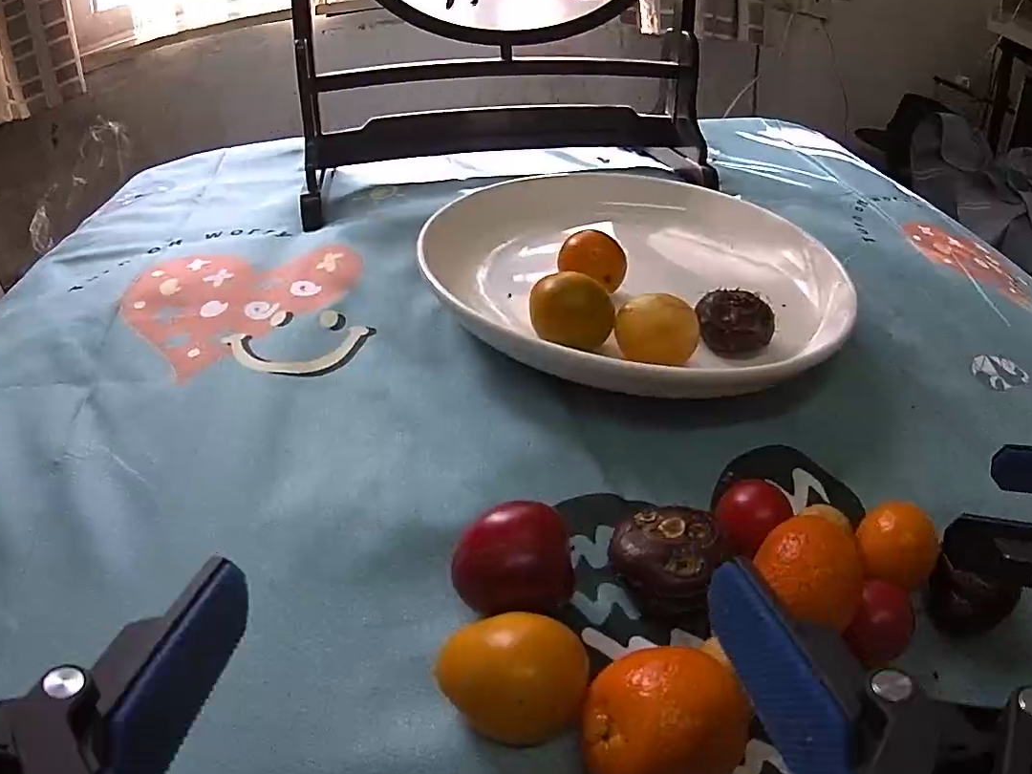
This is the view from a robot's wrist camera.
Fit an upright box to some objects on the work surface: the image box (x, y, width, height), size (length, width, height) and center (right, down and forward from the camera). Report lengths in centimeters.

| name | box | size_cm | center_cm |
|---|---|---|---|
| orange fruit | [434, 613, 156, 133] | [3.9, 3.1, 3.0] | [0.0, 8.3, 14.7] |

